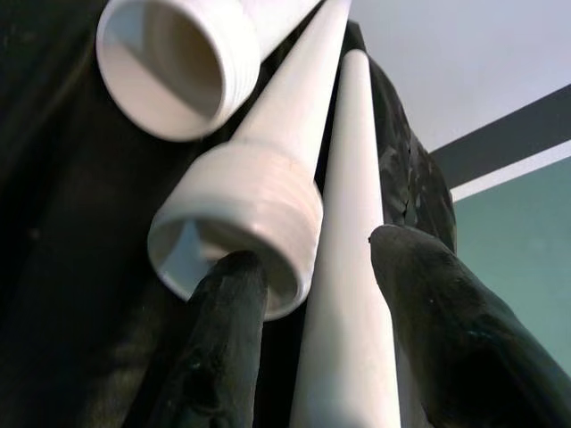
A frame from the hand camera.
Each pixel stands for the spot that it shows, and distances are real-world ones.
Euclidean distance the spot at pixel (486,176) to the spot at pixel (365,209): 56.8cm
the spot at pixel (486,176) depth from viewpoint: 62.2cm
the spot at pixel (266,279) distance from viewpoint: 10.8cm
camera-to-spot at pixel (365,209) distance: 15.2cm
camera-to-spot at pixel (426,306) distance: 6.8cm
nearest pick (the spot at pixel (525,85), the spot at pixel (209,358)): the spot at pixel (209,358)
